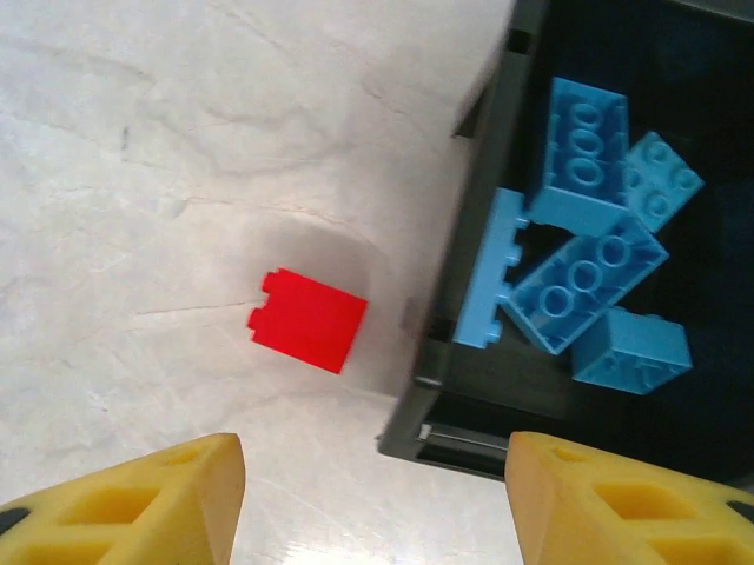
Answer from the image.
How far does the red lego at (308, 320) sit to either side of the jaws? Use cm.
=> left: 2.5 cm
How far does the black container at (457, 266) sit to either side of the jaws? Use cm.
=> right: 2.5 cm
How far in front of the end effector tip, along its axis, is the black container at (457, 266)? Use cm.
=> 5.7 cm
Given the gripper's current pointing direction, how far ahead of the fingertips is the red lego at (308, 320)? Use cm.
=> 9.0 cm
